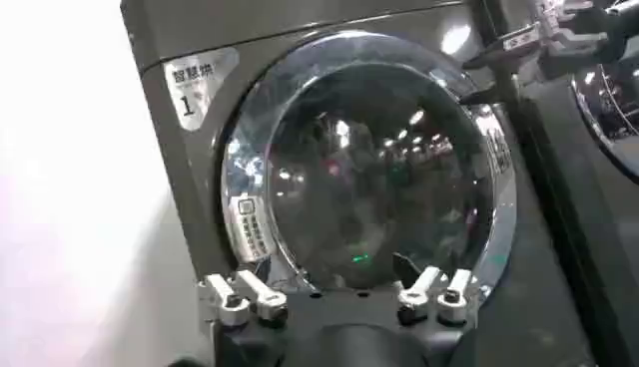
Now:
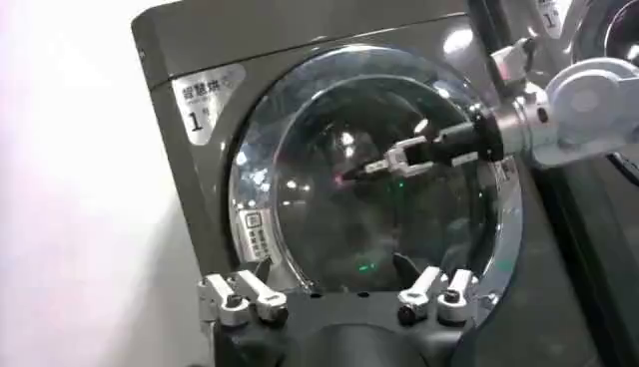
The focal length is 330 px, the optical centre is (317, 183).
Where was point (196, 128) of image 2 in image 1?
[187, 112]
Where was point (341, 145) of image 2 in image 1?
[336, 134]
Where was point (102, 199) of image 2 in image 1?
[90, 193]
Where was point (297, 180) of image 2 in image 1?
[290, 170]
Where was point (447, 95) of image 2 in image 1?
[444, 84]
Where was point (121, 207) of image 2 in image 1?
[110, 201]
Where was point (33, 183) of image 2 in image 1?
[18, 176]
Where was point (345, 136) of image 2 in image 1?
[340, 125]
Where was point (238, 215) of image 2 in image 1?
[230, 203]
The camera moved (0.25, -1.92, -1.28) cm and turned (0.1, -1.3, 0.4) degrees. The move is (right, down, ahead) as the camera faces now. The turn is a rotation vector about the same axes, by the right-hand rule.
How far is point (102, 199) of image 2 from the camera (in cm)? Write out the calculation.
Same point in image 1: (90, 193)
Lens distortion: small
With the camera's turn undone = (90, 193) rotated by (-0.1, 1.3, -0.4) degrees = (101, 195)
Shift in y = 195 − 199 = -4 px, too small to triangulate
Depth ≈ 138.1 cm
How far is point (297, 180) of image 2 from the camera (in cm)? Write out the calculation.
Same point in image 1: (290, 170)
Lens distortion: small
With the camera's turn undone = (290, 170) rotated by (-0.1, 1.3, -0.4) degrees = (297, 171)
Shift in y = 171 − 180 = -9 px, too small to triangulate
Depth ≈ 60.0 cm
